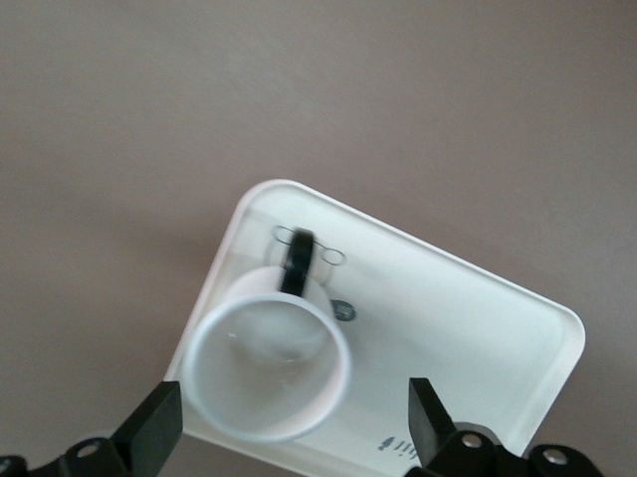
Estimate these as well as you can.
What is the depth value of the cup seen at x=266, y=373 (inches)? No need to be exact.
Answer:
Looks like 12 inches.
Using the camera on my hand, how far up or down is the black loop handle from where I point (inches)? No need to be exact.
Answer:
2 inches up in the tool frame.
What's the approach distance from the fingertips to the tray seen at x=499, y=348 (inches)? No need to be exact.
Answer:
6 inches in the pointing direction.
Is the gripper more to the left than the tray is? Write 1 for yes and 0 for no.
Answer:
1
